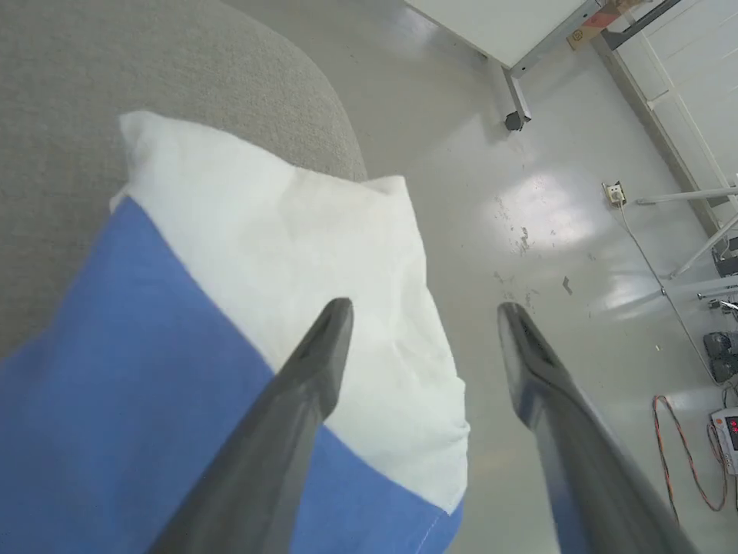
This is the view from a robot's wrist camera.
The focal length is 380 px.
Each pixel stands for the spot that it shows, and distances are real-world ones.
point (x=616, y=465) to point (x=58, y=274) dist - 182 millimeters
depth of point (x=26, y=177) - 153 millimeters
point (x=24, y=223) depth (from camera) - 148 millimeters
